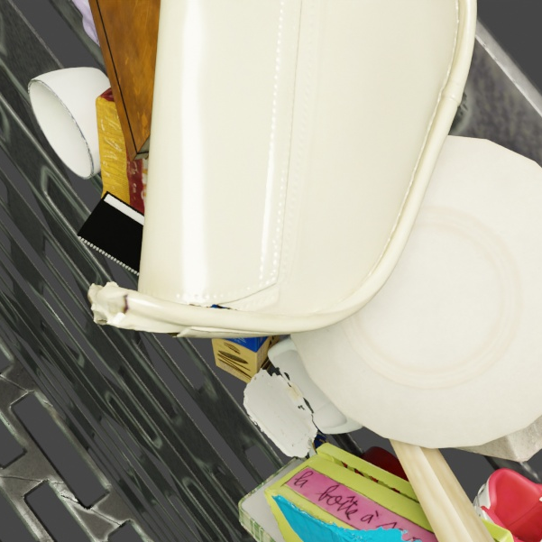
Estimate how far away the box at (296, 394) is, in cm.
77.1
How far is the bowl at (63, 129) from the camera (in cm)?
88.3
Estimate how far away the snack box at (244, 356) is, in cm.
81.4
